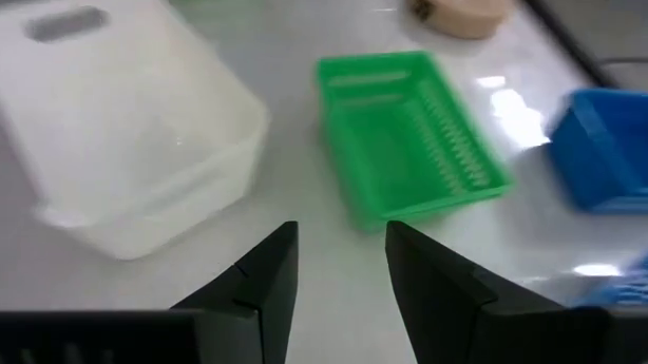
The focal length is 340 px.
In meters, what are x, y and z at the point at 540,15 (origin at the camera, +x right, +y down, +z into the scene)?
(0.320, -0.246, 0.509)

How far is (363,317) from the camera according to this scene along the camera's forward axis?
0.246 meters

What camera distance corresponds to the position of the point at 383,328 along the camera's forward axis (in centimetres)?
24.5

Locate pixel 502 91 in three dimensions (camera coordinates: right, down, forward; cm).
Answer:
(21.2, -10.8, 41.0)

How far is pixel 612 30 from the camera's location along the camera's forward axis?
228.6cm

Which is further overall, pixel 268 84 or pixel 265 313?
pixel 268 84

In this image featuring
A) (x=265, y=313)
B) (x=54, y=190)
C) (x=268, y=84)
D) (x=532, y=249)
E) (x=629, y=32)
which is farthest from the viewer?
(x=629, y=32)

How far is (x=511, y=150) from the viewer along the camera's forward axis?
14.13 inches

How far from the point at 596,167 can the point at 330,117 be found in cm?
23.1

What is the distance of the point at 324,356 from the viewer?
229mm

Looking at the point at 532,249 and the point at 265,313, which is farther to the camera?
the point at 532,249

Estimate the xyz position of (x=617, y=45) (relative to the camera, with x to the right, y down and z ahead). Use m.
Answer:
(1.855, -0.859, 2.186)

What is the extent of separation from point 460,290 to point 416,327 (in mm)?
26

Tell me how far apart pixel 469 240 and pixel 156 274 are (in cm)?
24.7

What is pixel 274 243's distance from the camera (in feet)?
0.289

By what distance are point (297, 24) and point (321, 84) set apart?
0.575 ft

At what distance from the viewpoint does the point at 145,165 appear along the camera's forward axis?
0.280 meters

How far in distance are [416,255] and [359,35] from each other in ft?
1.279

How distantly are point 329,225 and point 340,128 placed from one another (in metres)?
0.078

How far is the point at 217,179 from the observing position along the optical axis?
0.221 m

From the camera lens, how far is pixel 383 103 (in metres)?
0.337

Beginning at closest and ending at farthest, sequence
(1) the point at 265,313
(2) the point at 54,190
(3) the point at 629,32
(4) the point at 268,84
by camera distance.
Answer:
1. (1) the point at 265,313
2. (2) the point at 54,190
3. (4) the point at 268,84
4. (3) the point at 629,32

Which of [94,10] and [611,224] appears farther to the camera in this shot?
[611,224]
